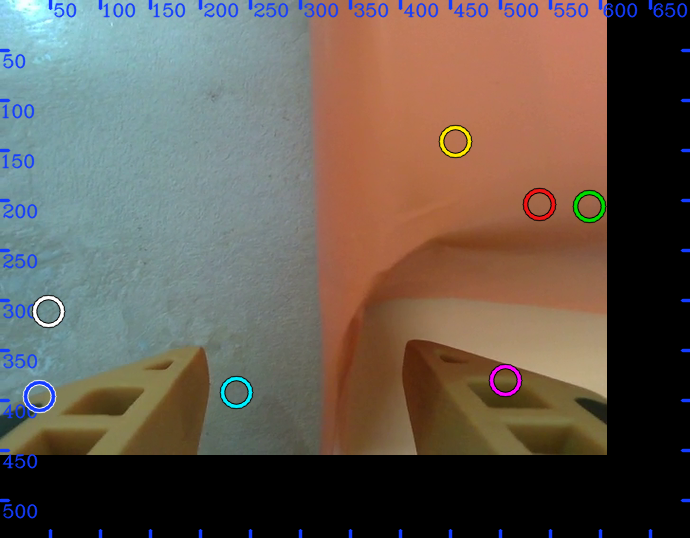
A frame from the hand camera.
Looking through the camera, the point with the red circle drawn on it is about one hundred fifteen millimetres away.
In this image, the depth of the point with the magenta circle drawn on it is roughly seventy-one millimetres.
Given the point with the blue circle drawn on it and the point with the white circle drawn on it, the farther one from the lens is the point with the white circle drawn on it.
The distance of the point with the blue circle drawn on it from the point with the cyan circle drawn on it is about fifty-four millimetres.
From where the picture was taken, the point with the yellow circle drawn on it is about one hundred eighteen millimetres away.
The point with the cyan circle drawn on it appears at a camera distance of one hundred ten millimetres.
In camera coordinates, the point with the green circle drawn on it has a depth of one hundred sixteen millimetres.
